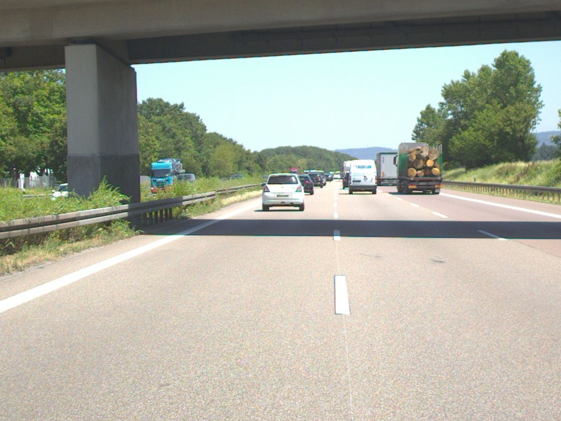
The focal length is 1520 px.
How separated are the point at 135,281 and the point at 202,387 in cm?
1123

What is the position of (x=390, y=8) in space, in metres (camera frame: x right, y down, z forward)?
(2.75, -5.04, 37.91)

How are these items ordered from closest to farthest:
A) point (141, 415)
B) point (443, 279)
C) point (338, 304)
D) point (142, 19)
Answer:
point (141, 415) < point (338, 304) < point (443, 279) < point (142, 19)

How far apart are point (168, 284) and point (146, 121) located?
27.2 meters

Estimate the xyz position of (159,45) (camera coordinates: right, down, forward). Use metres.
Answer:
(-3.79, -5.10, 47.34)

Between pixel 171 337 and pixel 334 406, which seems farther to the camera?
pixel 171 337

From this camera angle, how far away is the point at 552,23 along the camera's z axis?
141 ft

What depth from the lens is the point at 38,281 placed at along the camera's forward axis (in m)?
21.8

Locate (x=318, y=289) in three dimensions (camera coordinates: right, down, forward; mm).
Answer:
(496, 1022, 19776)

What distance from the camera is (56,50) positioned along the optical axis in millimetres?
48987

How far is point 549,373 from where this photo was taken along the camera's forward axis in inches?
457

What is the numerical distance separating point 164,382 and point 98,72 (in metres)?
30.6

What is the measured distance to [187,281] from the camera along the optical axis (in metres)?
21.7

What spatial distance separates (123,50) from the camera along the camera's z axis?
44.6 m

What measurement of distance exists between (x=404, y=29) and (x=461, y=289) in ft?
82.3

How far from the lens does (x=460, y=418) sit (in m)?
9.43

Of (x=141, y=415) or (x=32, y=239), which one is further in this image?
(x=32, y=239)

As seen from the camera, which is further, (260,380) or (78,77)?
(78,77)

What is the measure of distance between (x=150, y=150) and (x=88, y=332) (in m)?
33.7

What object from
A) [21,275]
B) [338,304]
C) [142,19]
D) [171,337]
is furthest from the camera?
[142,19]

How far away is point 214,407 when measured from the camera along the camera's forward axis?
9.88 metres

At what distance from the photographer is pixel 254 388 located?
1093 centimetres

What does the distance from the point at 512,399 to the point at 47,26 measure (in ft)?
108
